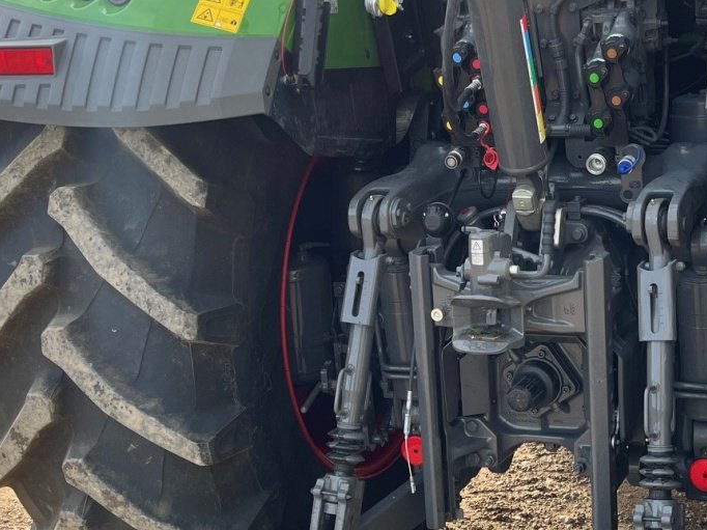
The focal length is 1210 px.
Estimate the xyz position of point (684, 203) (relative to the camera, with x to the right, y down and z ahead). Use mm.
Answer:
(615, -115, 2204)

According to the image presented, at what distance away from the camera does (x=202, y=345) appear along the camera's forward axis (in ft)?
7.98

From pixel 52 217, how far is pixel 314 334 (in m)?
0.61

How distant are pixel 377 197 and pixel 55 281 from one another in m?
0.66

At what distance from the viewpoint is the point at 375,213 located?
248 cm

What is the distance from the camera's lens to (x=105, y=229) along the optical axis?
7.99 ft

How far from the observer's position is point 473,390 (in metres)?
2.56

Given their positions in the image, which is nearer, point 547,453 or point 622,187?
point 622,187

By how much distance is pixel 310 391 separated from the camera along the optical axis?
279 cm

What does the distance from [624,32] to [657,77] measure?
0.28 meters

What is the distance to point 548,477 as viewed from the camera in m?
4.03

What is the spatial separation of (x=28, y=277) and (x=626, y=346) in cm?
119

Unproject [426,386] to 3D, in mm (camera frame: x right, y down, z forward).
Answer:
(150, 248, 2465)

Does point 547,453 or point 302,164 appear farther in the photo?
point 547,453

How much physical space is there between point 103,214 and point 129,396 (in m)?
0.36

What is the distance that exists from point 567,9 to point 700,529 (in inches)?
68.9

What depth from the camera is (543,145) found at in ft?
7.44

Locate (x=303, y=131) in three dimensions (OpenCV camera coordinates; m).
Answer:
(-0.10, -0.26, 2.45)

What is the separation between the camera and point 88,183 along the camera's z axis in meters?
2.49

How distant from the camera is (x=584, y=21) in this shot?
8.16ft

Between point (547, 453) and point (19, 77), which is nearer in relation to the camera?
point (19, 77)
